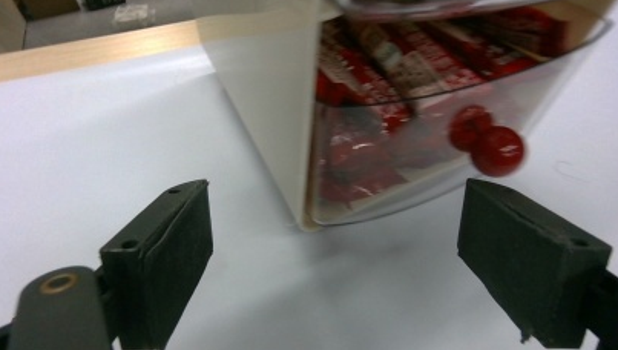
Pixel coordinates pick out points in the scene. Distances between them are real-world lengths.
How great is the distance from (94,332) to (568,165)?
229 millimetres

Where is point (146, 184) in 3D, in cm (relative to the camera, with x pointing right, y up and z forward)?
(-8.2, -0.5, 16.7)

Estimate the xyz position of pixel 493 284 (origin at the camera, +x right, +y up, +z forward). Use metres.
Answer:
(0.046, -0.027, 0.082)

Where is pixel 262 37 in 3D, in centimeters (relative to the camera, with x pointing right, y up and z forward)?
(-1.4, 4.3, 10.4)

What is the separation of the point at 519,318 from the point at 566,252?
21mm

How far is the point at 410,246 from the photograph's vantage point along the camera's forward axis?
151mm

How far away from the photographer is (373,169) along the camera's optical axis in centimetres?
12.1

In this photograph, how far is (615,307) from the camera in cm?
6.1

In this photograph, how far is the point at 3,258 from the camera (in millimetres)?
139

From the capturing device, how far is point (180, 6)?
1.590m

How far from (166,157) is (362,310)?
0.416 ft

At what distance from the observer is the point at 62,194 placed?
0.529 feet

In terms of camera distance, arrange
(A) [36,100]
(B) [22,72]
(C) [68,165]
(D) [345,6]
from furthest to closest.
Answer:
1. (B) [22,72]
2. (A) [36,100]
3. (C) [68,165]
4. (D) [345,6]

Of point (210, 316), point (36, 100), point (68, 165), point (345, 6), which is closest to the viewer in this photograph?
point (345, 6)

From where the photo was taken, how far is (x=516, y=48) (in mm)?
128

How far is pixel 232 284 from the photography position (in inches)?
5.36

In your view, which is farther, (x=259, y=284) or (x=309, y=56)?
(x=259, y=284)

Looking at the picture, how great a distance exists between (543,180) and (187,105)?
0.211m

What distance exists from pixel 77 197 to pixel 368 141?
144 millimetres

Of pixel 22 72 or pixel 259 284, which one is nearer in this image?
pixel 259 284

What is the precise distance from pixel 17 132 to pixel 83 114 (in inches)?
1.35

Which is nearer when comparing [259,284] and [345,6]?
[345,6]

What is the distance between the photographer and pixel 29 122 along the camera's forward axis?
193 mm
